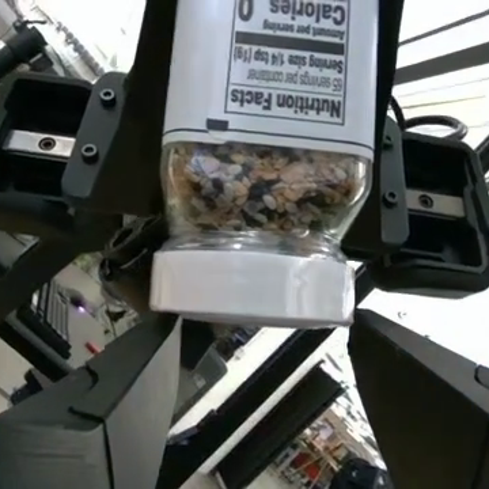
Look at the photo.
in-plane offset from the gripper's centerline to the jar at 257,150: 0.004 m left; 0.044 m up
